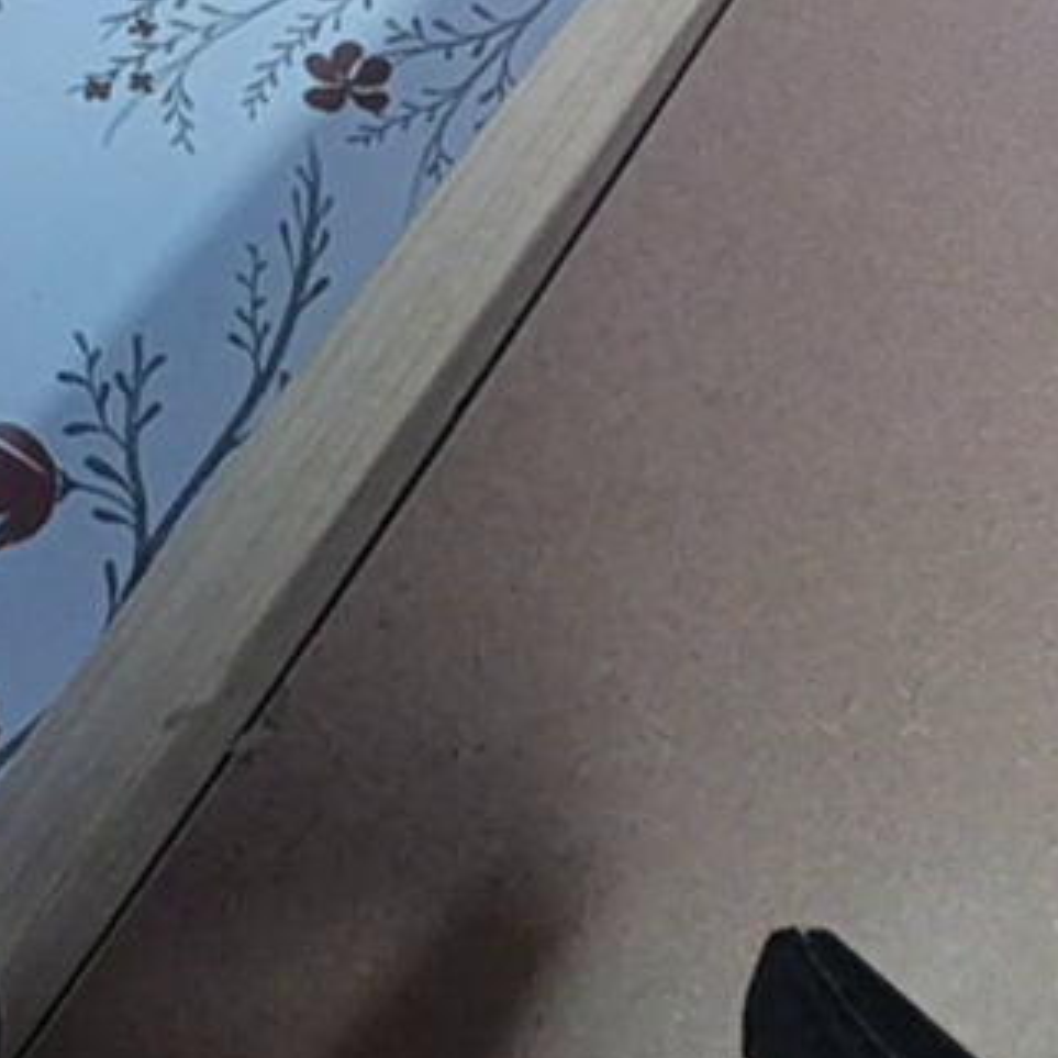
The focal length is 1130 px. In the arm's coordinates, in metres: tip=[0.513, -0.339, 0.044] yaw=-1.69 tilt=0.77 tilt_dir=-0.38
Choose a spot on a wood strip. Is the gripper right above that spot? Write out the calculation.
Wood strip: pixel (314, 479)
Going straight down, the gripper lands at: (324, 957)
Offset right in the picture: about -0.001 m
Offset up in the picture: about 0.054 m
Picture right, in the arm's axes = (cos(yaw), sin(yaw)) = (cos(-1.69), sin(-1.69)) = (-0.119, -0.993)
Picture up, in the arm's axes = (-sin(yaw), cos(yaw)) = (0.993, -0.119)
Move = offset right * picture right + offset up * picture up = -0.001 * (-0.119, -0.993) + 0.054 * (0.993, -0.119) = (0.054, -0.005) m
New position = tip + move = (0.513, -0.339) + (0.054, -0.005) = (0.567, -0.344) m
Distance to move = sqrt(0.054^2 + (-0.005)^2) = 0.054 m
Lined up (within 0.02 m)? 0.054 >= 0.02, so no
